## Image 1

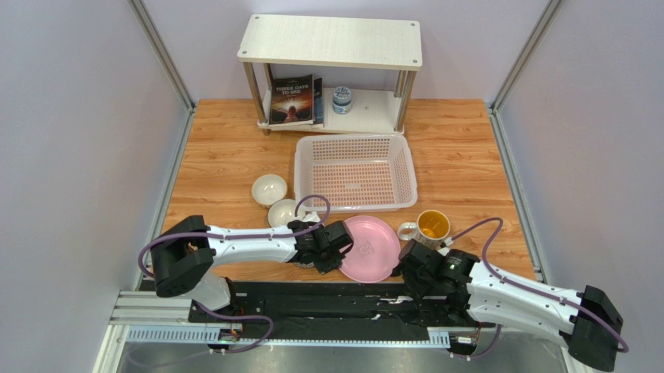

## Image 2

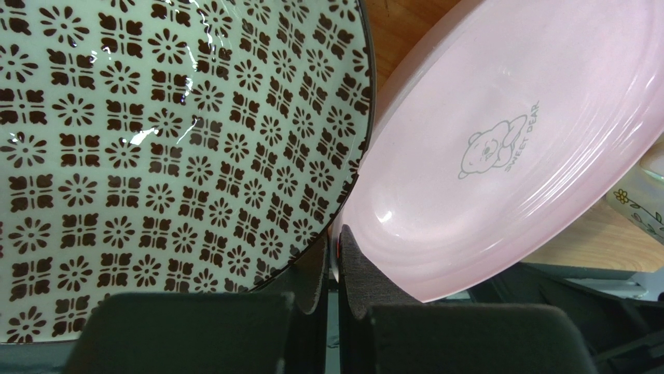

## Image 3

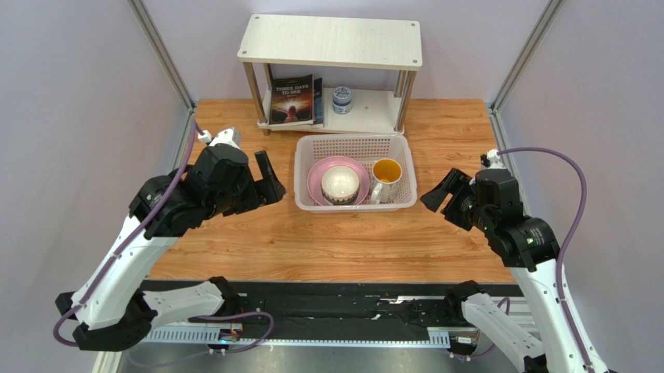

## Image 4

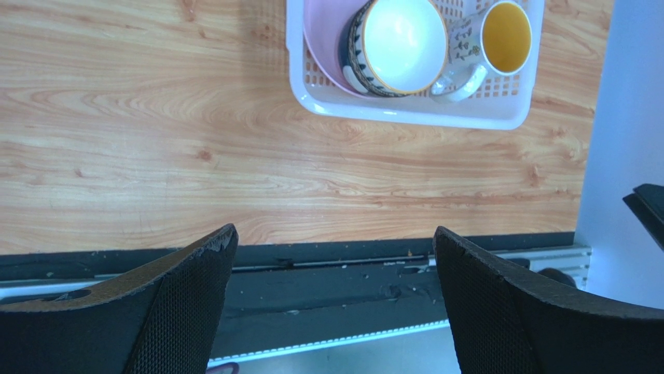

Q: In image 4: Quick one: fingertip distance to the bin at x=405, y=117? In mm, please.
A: about 277 millimetres
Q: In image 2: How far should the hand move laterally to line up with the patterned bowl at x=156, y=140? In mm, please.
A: left: 63 millimetres
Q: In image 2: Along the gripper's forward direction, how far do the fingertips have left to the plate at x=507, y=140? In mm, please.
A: about 61 millimetres
